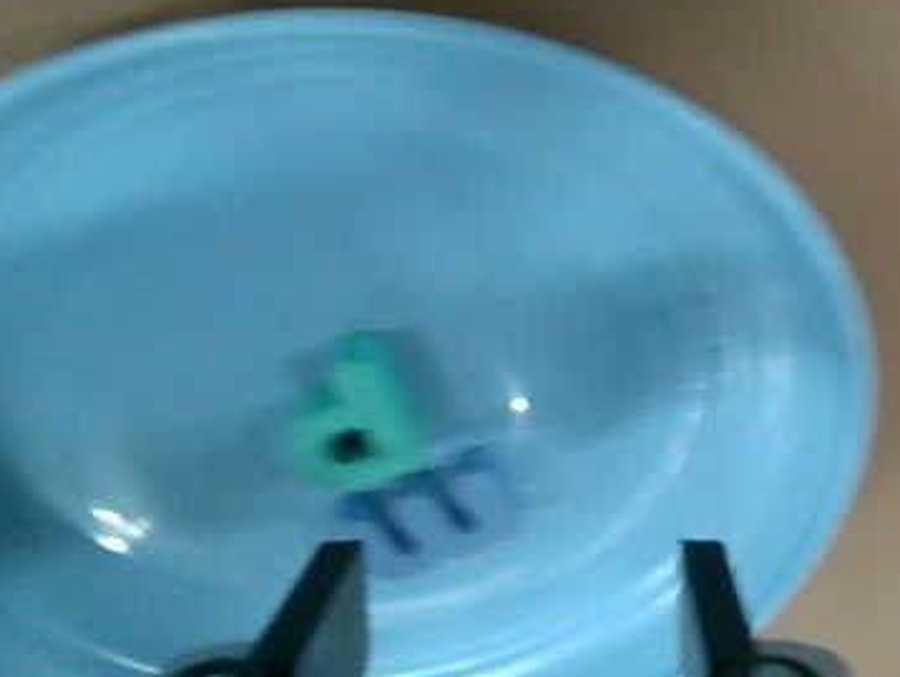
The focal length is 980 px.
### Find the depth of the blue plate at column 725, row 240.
178 millimeters

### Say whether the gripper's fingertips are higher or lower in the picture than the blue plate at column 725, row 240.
lower

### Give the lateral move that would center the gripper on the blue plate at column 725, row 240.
right by 36 millimeters

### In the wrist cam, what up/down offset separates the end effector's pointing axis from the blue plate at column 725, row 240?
up by 58 millimeters

